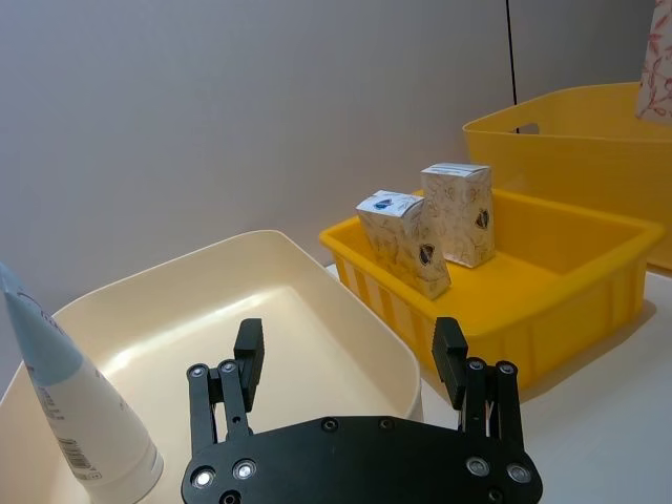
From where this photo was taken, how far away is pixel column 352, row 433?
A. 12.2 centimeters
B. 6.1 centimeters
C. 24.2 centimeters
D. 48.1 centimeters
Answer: A
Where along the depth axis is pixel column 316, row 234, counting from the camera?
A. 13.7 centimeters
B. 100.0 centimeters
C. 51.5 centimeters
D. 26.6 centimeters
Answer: C
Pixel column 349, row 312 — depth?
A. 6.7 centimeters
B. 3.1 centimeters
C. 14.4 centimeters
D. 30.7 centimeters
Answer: D
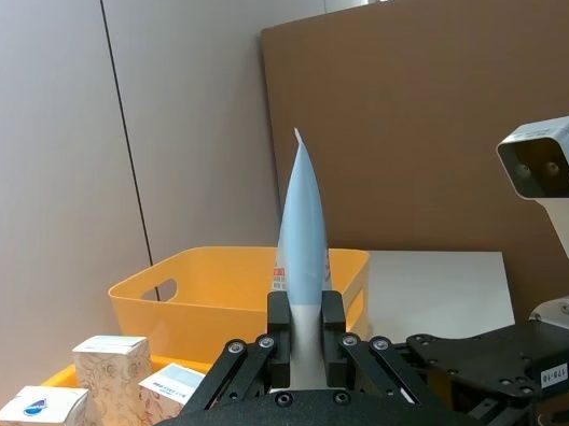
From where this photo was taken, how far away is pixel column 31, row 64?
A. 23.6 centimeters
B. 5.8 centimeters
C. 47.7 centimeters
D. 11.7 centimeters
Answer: C
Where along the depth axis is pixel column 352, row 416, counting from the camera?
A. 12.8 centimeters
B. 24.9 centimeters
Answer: A
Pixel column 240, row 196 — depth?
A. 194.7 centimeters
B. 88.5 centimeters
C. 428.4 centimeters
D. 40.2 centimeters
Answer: B
